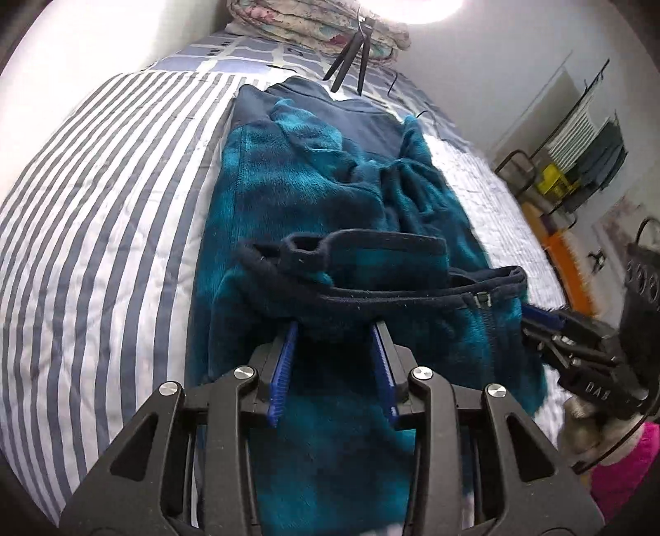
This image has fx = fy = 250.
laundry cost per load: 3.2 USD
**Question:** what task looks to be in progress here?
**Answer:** folding a garment on a bed

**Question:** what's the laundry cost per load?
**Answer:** 3.2 USD per load

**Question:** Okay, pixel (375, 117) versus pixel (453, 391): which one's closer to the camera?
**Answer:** Pixel (453, 391)

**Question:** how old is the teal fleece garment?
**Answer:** Can't tell its age from a photo.

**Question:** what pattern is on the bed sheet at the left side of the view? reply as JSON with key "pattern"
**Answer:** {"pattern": "stripes"}

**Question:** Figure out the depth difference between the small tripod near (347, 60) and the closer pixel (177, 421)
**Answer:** 394 millimetres

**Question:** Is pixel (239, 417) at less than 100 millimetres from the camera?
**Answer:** Yes

